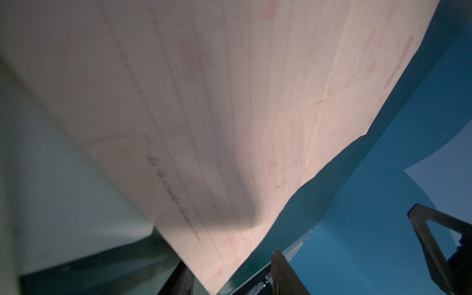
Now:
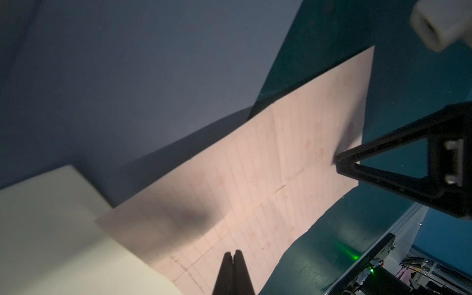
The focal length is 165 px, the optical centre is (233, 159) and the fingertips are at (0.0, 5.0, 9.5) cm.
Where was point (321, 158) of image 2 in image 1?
[368, 78]
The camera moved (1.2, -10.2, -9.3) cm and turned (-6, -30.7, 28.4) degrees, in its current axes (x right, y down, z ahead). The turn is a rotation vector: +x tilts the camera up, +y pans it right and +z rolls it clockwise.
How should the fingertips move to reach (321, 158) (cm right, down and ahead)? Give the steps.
Match in image 1: (368, 78)
Lens distortion: small
Corrected for the turn = (368, 78) rotated by (6, 30.7, -28.4) degrees = (538, -206)
Parallax in y = -206 - 158 = -364 px
Pixels from centre = -206 - 159 = -365 px
Depth = (focal length * move down - pixels from centre * move ahead) / parallax = (165 * (-10.2) - (-365) * (-9.3)) / (-364) = (-1683 - 3394.5) / (-364) = -5077.5 / (-364) = 13.9 cm
Right of the camera = (x - centre x) * depth / focal length = (321 - 233) * 13.9 / 165 = 7.4 cm
Down from the camera = (y - centre y) * depth / focal length = (158 - 159) * 13.9 / 165 = -0.1 cm
From the fingertips = (right, down, depth) - fingertips = (7.4, -0.1, 13.9) - (0.0, 5.0, 9.5) = (7.4, -5.1, 4.4) cm
Between the fingers? no
